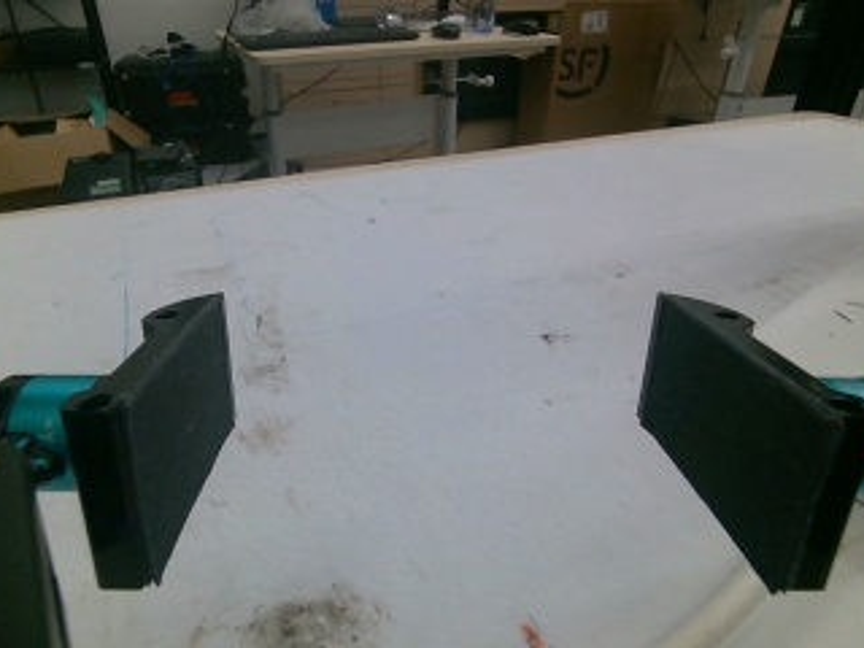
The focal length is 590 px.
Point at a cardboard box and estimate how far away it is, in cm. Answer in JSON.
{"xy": [589, 82], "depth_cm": 251.9}
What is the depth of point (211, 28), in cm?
278.4
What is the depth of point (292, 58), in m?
1.299
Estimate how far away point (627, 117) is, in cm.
265.9
